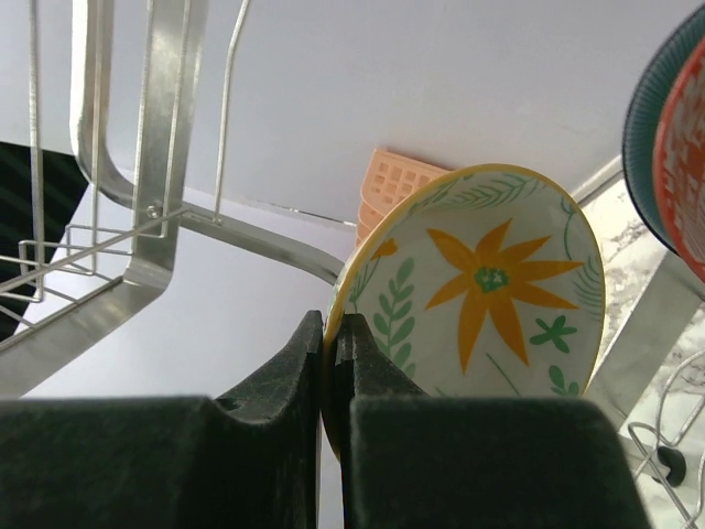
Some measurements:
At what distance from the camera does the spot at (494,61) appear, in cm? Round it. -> Somewhere near 43 cm.
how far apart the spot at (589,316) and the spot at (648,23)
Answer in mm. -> They're about 306 mm apart.
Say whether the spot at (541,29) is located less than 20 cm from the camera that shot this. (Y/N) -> N
